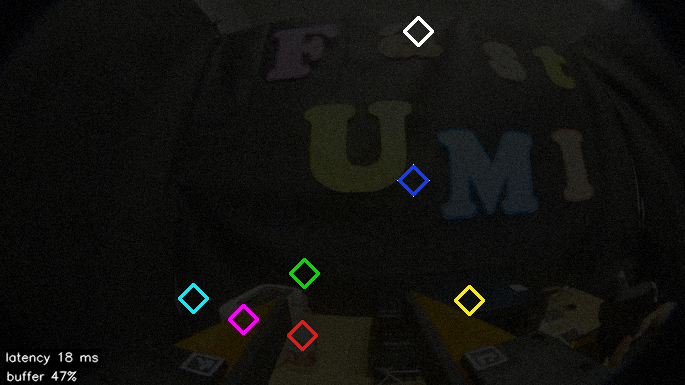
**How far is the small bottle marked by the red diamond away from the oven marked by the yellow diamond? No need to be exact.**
0.33 m or so.

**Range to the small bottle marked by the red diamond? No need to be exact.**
0.40 m.

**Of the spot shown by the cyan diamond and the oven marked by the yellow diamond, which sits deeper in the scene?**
The spot shown by the cyan diamond is the farther one.

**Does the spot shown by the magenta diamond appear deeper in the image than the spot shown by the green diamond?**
no

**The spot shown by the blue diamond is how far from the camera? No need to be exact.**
Maybe 0.75 m.

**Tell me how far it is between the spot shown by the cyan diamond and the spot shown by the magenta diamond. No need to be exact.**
The distance is about 0.94 m.

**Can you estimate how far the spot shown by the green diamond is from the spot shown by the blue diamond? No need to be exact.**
~0.48 m

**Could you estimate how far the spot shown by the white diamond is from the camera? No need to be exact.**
0.83 m from the camera.

